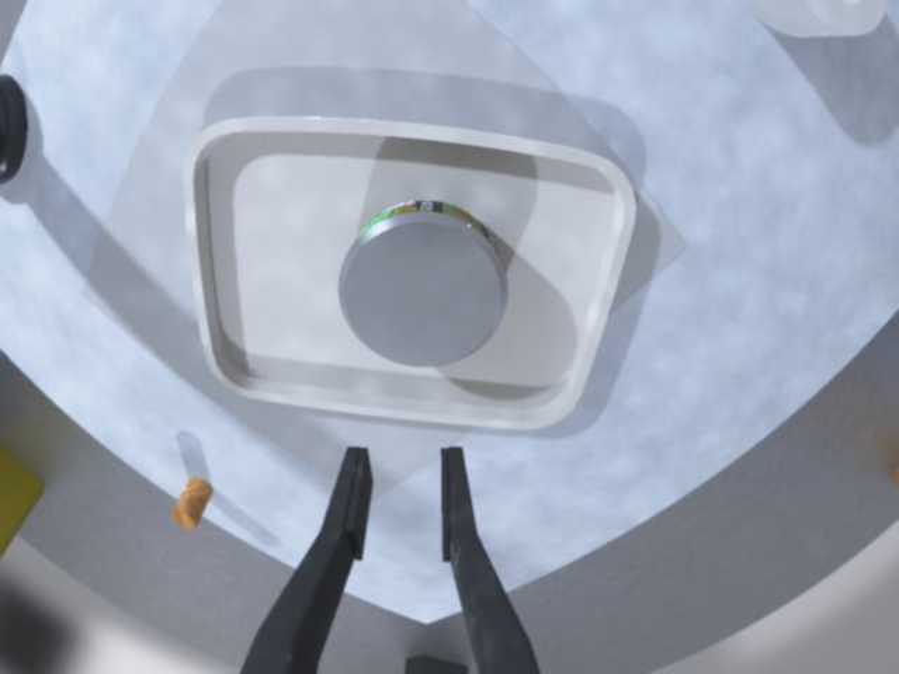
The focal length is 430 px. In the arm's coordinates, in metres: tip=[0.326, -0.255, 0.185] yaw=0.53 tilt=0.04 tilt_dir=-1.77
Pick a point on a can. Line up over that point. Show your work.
Can: at (423, 284)
Going straight down, the gripper lands at: (425, 299)
Gap right in the picture ≈ 0.000 m
Gap up in the picture ≈ 0.008 m
Picture right, in the arm's axes = (cos(yaw), sin(yaw)) = (cos(0.53), sin(0.53)) = (0.863, 0.506)
Picture up, in the arm's axes = (-sin(yaw), cos(yaw)) = (-0.506, 0.863)
Move = gap right * picture right + gap up * picture up = 0.000 * (0.863, 0.506) + 0.008 * (-0.506, 0.863) = (-0.004, 0.007) m
Target = tip + move = (0.326, -0.255) + (-0.004, 0.007) = (0.322, -0.248) m
Distance to move = sqrt((-0.004)^2 + 0.007^2) = 0.008 m
Lined up to begin with (within 0.02 m)? 0.008 < 0.02, so yes
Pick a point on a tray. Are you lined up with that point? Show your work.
Tray: at (313, 208)
Going straight down, the gripper lands at: (425, 299)
Gap right in the picture ≈ -0.061 m
Gap up in the picture ≈ 0.039 m
Picture right, in the arm's axes = (cos(yaw), sin(yaw)) = (cos(0.53), sin(0.53)) = (0.863, 0.506)
Picture up, in the arm's axes = (-sin(yaw), cos(yaw)) = (-0.506, 0.863)
Move = gap right * picture right + gap up * picture up = -0.061 * (0.863, 0.506) + 0.039 * (-0.506, 0.863) = (-0.072, 0.003) m
Target = tip + move = (0.326, -0.255) + (-0.072, 0.003) = (0.254, -0.252) m
Distance to move = sqrt((-0.072)^2 + 0.003^2) = 0.072 m
Lined up (within 0.02 m)? 0.072 >= 0.02, so no
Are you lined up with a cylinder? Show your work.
Cylinder: at (193, 503)
Going straight down, the gripper lands at: (425, 299)
Gap right in the picture ≈ -0.216 m
Gap up in the picture ≈ -0.196 m
Picture right, in the arm's axes = (cos(yaw), sin(yaw)) = (cos(0.53), sin(0.53)) = (0.863, 0.506)
Picture up, in the arm's axes = (-sin(yaw), cos(yaw)) = (-0.506, 0.863)
Move = gap right * picture right + gap up * picture up = -0.216 * (0.863, 0.506) + (-0.196) * (-0.506, 0.863) = (-0.087, -0.278) m
Target = tip + move = (0.326, -0.255) + (-0.087, -0.278) = (0.239, -0.533) m
Distance to move = sqrt((-0.087)^2 + (-0.278)^2) = 0.291 m
Lined up (within 0.02 m)? 0.291 >= 0.02, so no
